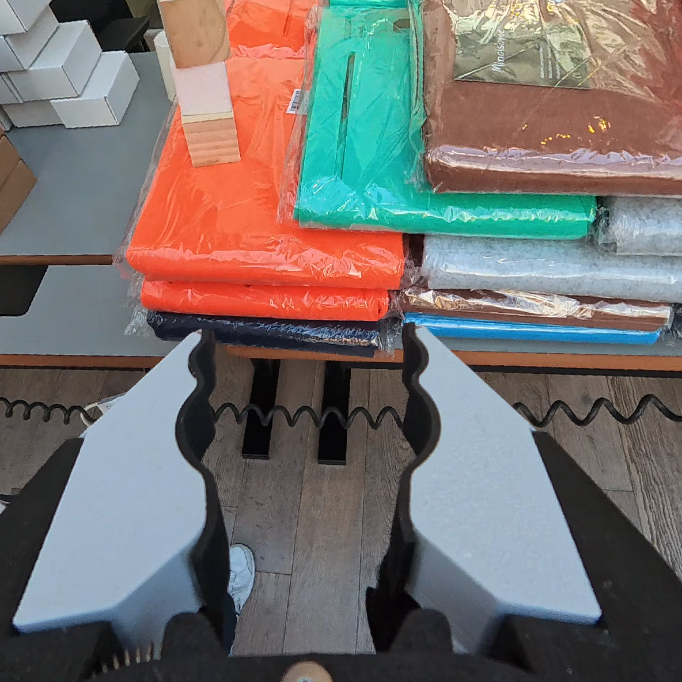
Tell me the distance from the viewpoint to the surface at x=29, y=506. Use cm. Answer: ~7.2 centimeters
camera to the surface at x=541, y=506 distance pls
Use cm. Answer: ~7.7 centimeters
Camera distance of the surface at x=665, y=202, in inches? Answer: ~16.0 inches
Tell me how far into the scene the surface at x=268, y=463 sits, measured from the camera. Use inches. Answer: ~49.3 inches
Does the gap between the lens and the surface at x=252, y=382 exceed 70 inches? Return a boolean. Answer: False
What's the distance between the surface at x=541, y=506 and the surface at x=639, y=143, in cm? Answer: ~38.4 centimeters
